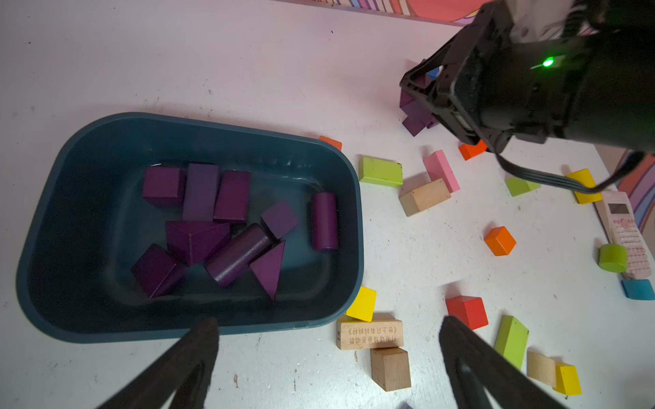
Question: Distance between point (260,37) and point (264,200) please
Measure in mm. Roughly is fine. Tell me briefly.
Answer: About 235 mm.

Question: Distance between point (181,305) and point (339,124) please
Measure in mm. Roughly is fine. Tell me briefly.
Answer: About 275 mm.

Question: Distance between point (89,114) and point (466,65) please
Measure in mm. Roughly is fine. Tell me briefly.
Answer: About 361 mm.

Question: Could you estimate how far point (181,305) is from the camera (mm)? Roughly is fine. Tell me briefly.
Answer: 211 mm from the camera.

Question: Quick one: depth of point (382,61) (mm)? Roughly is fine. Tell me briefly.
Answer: 396 mm or so.

